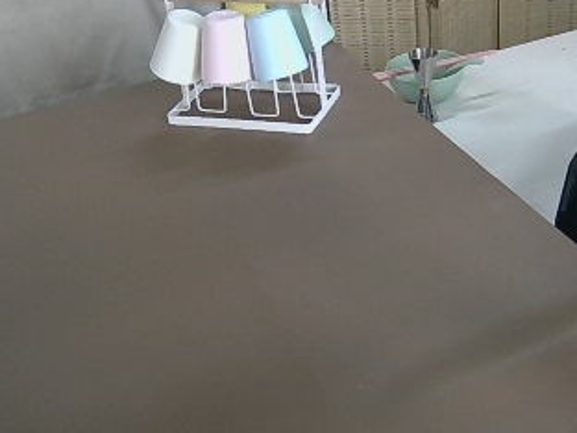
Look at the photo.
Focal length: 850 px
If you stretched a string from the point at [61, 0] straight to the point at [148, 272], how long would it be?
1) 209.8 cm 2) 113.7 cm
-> 2) 113.7 cm
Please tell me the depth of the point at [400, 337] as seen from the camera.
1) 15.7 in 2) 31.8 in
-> 2) 31.8 in
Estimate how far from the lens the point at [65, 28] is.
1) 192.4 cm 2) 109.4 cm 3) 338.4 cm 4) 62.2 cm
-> 1) 192.4 cm
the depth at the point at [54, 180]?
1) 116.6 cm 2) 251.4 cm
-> 1) 116.6 cm
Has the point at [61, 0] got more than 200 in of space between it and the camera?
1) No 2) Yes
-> 1) No
